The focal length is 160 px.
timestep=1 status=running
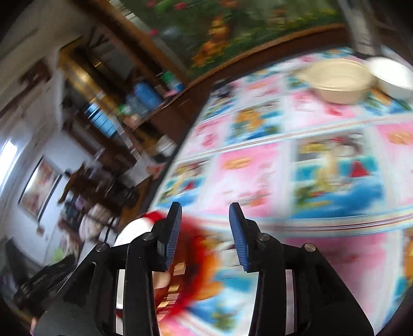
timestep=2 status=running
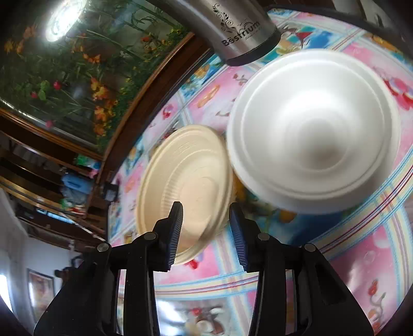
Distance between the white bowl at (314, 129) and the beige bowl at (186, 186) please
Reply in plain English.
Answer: distance from the white bowl at (314, 129) to the beige bowl at (186, 186) is roughly 16.0 cm
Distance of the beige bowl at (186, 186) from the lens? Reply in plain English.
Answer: The beige bowl at (186, 186) appears at a camera distance of 20.4 cm.
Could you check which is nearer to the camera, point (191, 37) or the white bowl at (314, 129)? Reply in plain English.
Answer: Of point (191, 37) and the white bowl at (314, 129), the lower depth value goes to the white bowl at (314, 129).
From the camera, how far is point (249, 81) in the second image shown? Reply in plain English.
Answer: In camera coordinates, point (249, 81) in the second image shown has a depth of 12.2 cm.
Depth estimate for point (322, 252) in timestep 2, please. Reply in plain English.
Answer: Point (322, 252) in timestep 2 lies at roughly 7.7 cm from the camera.
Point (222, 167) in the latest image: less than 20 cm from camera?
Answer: yes
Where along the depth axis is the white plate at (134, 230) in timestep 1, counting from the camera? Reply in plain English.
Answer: The range from the camera to the white plate at (134, 230) in timestep 1 is 21.1 cm.
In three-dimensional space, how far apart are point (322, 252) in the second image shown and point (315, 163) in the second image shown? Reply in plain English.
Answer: The distance of point (322, 252) in the second image shown from point (315, 163) in the second image shown is about 6.8 cm.
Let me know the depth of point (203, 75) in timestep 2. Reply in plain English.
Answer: The range from the camera to point (203, 75) in timestep 2 is 28.7 cm.
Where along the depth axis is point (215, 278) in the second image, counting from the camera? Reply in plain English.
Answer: The estimated depth of point (215, 278) in the second image from the camera is 12.9 cm.
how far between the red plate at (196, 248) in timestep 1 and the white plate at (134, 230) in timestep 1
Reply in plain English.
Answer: The red plate at (196, 248) in timestep 1 and the white plate at (134, 230) in timestep 1 sit about 9.6 cm from each other.
